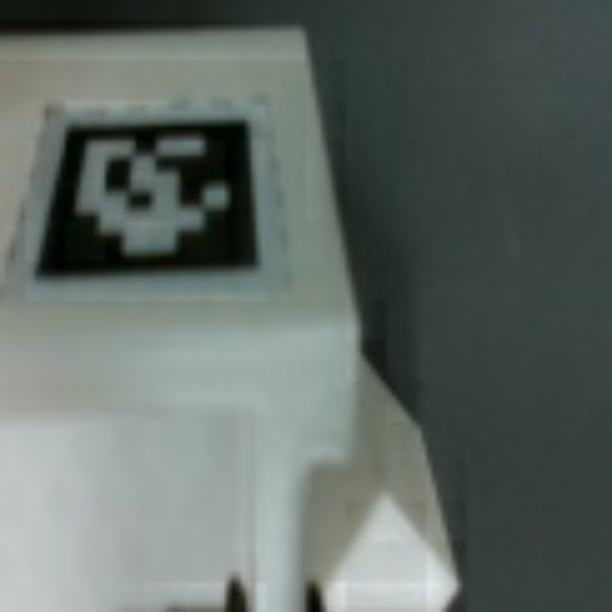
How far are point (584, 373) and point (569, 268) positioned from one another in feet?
0.055

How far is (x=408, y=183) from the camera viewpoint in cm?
17.0

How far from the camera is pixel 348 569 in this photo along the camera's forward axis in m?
0.157

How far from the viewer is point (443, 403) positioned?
0.187m

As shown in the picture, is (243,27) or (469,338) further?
(469,338)

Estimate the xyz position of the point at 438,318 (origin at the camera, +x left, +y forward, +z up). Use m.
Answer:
(-0.029, 0.180, -0.001)

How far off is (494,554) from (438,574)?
0.152 ft

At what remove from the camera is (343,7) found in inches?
6.18

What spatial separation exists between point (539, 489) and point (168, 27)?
108mm

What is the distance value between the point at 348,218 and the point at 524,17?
4.2 centimetres

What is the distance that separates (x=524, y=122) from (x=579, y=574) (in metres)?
0.073

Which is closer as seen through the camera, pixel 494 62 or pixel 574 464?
pixel 494 62

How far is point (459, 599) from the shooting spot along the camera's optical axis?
0.204 m

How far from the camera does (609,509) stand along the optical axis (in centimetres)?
20.1

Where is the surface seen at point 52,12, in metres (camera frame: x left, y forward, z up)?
(0.049, 0.149, 0.032)

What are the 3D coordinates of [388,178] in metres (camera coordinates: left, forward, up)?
(-0.017, 0.169, 0.015)

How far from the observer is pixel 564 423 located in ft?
0.631

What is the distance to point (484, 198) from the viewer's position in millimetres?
173

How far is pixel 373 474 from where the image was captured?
0.516 feet

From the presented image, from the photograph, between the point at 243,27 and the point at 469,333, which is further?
the point at 469,333
